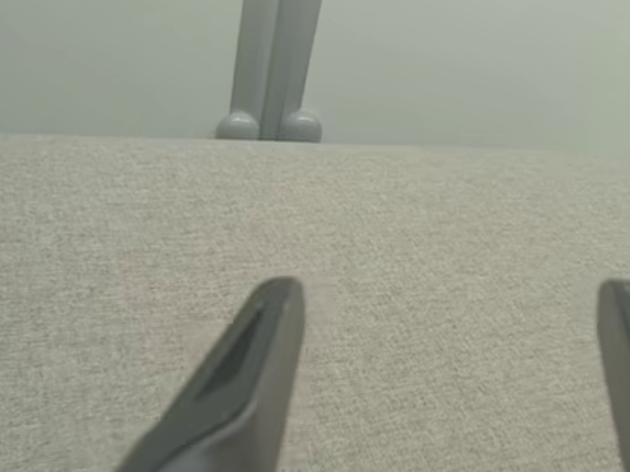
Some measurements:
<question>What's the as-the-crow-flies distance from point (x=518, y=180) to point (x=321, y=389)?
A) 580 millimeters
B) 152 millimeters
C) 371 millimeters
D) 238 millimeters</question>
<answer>D) 238 millimeters</answer>
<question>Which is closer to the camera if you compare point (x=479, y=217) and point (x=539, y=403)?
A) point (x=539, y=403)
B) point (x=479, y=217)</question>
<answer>A) point (x=539, y=403)</answer>
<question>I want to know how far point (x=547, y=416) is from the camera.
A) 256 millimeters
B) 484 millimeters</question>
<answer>A) 256 millimeters</answer>
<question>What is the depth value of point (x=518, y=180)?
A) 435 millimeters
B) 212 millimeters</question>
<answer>A) 435 millimeters</answer>
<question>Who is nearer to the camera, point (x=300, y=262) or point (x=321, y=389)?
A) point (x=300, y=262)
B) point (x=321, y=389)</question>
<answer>B) point (x=321, y=389)</answer>
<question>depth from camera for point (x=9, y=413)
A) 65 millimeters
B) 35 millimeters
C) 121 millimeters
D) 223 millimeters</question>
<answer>D) 223 millimeters</answer>
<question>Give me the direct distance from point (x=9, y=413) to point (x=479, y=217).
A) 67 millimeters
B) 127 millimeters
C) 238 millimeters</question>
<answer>C) 238 millimeters</answer>
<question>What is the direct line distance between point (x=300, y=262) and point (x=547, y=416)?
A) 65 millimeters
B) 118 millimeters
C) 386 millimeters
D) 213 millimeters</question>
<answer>B) 118 millimeters</answer>
